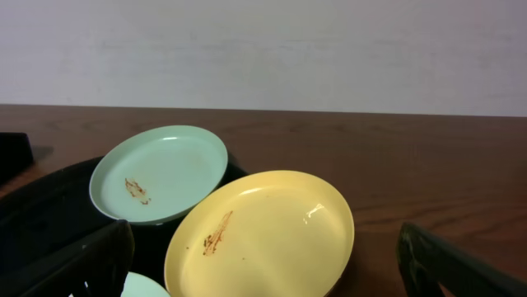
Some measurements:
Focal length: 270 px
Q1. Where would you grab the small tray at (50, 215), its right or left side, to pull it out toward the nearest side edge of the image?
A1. left

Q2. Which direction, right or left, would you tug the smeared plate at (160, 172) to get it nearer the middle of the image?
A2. right

